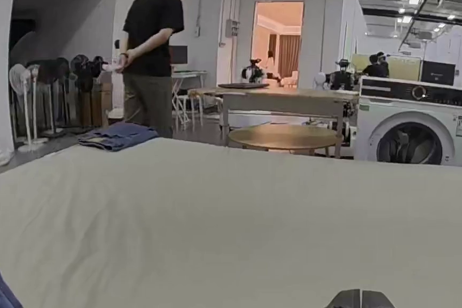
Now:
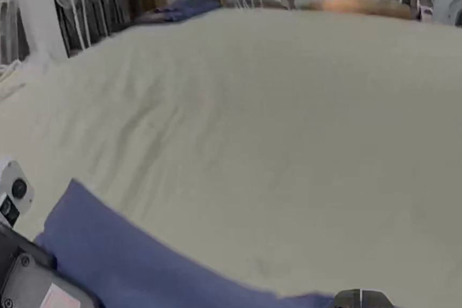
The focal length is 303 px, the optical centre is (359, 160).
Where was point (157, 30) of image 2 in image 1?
[99, 158]
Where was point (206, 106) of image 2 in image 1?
[135, 260]
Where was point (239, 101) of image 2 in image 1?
[162, 258]
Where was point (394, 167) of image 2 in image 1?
out of view
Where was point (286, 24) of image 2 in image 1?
[213, 165]
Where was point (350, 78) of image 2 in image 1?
[259, 236]
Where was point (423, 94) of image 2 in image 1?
[322, 251]
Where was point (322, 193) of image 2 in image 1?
out of view
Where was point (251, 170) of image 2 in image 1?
out of view
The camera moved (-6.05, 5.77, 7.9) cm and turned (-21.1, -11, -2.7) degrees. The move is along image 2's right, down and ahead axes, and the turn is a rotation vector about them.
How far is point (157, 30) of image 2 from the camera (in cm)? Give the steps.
Same point in image 1: (99, 158)
Lens distortion: too large to triangulate
Depth by eye ≈ 75.5 cm
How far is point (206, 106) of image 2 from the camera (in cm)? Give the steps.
Same point in image 1: (135, 260)
Lens distortion: too large to triangulate
Depth by eye ≈ 36.9 cm
